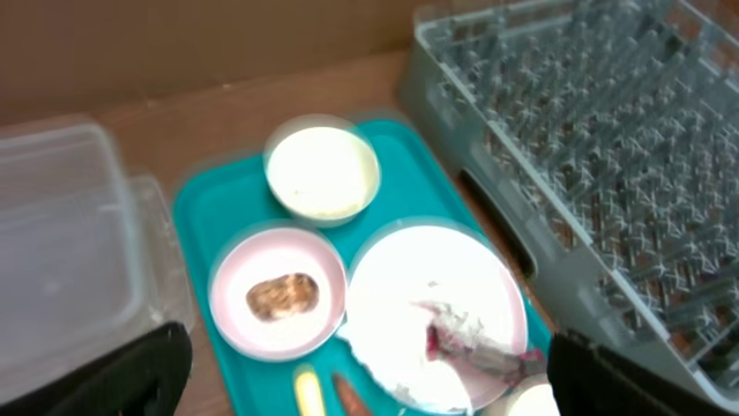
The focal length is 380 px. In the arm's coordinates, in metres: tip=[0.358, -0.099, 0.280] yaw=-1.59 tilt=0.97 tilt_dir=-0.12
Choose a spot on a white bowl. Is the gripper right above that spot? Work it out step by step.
White bowl: at (321, 166)
Spot straight below the gripper: (323, 395)
Gap right in the image: about -0.019 m
Gap up in the image: about 0.235 m
Image right, in the arm's axes = (cos(yaw), sin(yaw)) = (cos(-1.59), sin(-1.59)) = (-0.019, -1.000)
Image up, in the arm's axes = (-sin(yaw), cos(yaw)) = (1.000, -0.019)
Move = gap right * image right + gap up * image up = -0.019 * (-0.019, -1.000) + 0.235 * (1.000, -0.019) = (0.235, 0.015) m
Goal = tip + move = (0.358, -0.099) + (0.235, 0.015) = (0.593, -0.084) m
Distance to move = sqrt(0.235^2 + 0.015^2) = 0.235 m
Lined up (within 0.02 m)? 0.235 >= 0.02, so no
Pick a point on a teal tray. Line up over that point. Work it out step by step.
Teal tray: at (224, 203)
Spot straight below the gripper: (323, 395)
Gap right in the image: about -0.122 m
Gap up in the image: about 0.189 m
Image right, in the arm's axes = (cos(yaw), sin(yaw)) = (cos(-1.59), sin(-1.59)) = (-0.019, -1.000)
Image up, in the arm's axes = (-sin(yaw), cos(yaw)) = (1.000, -0.019)
Move = gap right * image right + gap up * image up = -0.122 * (-0.019, -1.000) + 0.189 * (1.000, -0.019) = (0.191, 0.118) m
Goal = tip + move = (0.358, -0.099) + (0.191, 0.118) = (0.549, 0.019) m
Distance to move = sqrt(0.191^2 + 0.118^2) = 0.225 m
Lined up already (within 0.02 m)? 0.225 >= 0.02, so no
